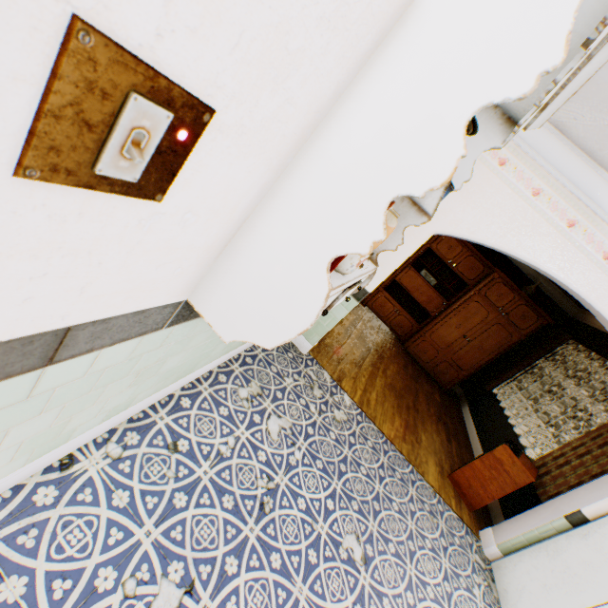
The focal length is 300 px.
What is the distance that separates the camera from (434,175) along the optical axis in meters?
0.78

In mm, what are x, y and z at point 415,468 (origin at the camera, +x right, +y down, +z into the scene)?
(1360, 2008, 3703)

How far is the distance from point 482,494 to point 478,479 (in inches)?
6.7

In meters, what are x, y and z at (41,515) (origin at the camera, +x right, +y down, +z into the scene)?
(-1.12, 0.90, 1.30)

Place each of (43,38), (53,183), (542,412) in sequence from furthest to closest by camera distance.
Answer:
(542,412), (53,183), (43,38)

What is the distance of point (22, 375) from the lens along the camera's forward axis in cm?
76

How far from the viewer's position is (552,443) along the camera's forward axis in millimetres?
14539

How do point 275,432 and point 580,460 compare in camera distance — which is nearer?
point 275,432

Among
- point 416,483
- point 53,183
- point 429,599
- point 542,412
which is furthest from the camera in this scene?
point 542,412

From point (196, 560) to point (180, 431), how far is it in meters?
0.69

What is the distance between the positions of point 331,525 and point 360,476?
28.0 inches

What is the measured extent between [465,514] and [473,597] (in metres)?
1.07

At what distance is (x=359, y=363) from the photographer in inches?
189

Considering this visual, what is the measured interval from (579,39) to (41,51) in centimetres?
151

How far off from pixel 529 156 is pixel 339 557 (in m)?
3.58

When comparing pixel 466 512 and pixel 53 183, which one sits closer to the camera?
pixel 53 183

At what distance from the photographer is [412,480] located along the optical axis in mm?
3488

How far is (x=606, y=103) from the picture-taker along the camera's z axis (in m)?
1.94

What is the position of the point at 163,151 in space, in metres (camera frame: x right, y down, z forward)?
(-0.25, -0.27, 0.54)

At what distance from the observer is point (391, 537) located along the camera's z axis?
2625 millimetres

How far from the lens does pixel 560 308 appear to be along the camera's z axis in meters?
6.70

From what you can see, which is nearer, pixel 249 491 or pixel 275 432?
pixel 249 491

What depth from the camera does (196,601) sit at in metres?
1.45
